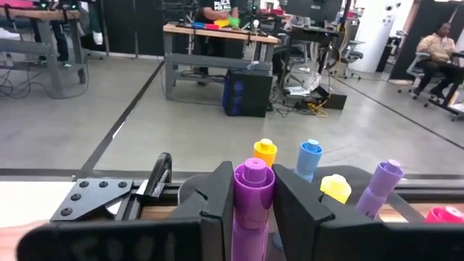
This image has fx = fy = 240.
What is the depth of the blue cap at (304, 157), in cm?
19.4
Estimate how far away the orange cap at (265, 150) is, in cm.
19.2
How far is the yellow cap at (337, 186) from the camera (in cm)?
15.0
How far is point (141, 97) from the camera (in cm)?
280.5
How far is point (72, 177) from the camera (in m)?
1.501
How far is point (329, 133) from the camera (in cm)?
253.9
